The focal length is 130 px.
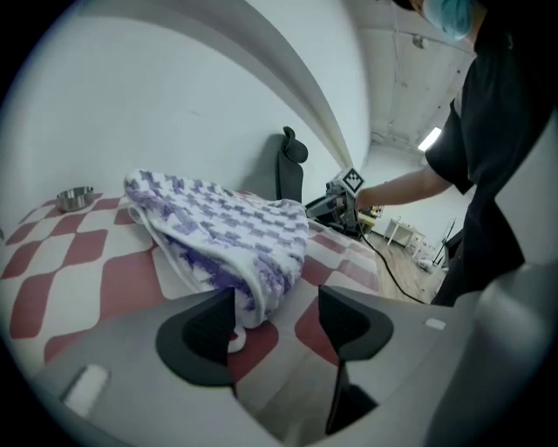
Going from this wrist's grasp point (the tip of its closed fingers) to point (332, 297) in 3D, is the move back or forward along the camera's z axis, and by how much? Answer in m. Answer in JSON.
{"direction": "back", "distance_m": 0.039}

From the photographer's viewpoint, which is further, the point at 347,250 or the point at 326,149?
the point at 326,149

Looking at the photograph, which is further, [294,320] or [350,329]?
[294,320]

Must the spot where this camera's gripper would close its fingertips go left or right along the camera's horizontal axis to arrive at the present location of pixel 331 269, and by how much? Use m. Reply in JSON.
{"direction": "right", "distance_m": 0.084}

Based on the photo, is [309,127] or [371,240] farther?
[371,240]

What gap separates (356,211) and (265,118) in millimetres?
658

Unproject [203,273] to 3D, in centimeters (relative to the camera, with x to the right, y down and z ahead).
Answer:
(-6.4, 4.4, 9.9)

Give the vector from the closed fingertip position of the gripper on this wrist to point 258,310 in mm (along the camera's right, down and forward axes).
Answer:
(-22, 9, -27)

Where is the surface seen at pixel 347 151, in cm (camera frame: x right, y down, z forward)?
(98.1, -101.3, 161.3)

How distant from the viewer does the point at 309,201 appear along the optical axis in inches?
61.80

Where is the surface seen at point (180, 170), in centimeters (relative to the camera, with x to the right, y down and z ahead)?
(-37.1, -19.6, 40.8)

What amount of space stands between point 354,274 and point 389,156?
5351 millimetres

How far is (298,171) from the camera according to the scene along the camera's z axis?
92.9cm

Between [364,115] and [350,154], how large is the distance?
1.07 m

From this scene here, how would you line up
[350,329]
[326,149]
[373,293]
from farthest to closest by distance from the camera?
[326,149] > [373,293] > [350,329]

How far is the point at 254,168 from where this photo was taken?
699 mm

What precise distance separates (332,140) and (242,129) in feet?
4.40

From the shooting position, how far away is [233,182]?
24.94 inches

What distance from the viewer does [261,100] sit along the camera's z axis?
526 mm

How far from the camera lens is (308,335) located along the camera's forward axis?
0.321ft

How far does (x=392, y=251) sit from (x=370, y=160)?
122.17 inches

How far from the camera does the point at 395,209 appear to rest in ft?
11.55

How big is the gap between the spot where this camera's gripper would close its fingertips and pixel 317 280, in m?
0.09

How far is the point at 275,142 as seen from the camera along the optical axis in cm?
73.5

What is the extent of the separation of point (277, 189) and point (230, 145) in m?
0.31

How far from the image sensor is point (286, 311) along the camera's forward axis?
0.390 feet

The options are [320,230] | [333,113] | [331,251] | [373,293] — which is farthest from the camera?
[333,113]
